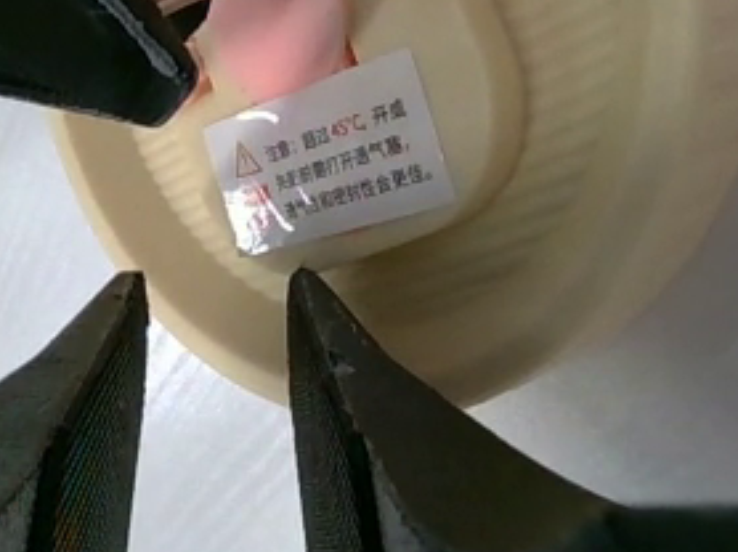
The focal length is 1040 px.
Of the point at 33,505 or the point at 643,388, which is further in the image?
the point at 643,388

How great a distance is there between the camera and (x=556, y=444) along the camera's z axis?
149mm

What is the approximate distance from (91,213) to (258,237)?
0.039 m

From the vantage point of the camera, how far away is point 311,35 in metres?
0.133

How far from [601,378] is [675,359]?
1.1 cm

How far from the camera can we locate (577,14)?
4.56 inches

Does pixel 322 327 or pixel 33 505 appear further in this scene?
pixel 322 327

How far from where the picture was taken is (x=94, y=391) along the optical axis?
3.88 inches

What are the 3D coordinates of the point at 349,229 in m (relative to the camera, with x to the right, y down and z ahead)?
(-0.003, -0.006, 0.137)

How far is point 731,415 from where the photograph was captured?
13.3 centimetres

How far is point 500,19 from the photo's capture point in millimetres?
123

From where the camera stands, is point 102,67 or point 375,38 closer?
point 102,67

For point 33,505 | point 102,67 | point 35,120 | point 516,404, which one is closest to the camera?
point 33,505

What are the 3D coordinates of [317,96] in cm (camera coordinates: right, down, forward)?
(-0.7, -2.4, 13.6)

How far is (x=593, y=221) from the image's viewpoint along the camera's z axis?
4.75 inches

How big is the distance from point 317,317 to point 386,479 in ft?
0.151

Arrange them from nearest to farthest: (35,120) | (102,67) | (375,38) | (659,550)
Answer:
(659,550), (102,67), (375,38), (35,120)

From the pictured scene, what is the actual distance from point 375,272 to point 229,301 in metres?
0.028

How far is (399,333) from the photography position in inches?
5.50

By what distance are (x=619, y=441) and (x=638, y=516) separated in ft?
0.359

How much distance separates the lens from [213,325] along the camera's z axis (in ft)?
0.524

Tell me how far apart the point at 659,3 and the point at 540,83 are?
0.058 ft

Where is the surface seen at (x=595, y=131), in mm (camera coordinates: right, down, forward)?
(25, -16, 119)
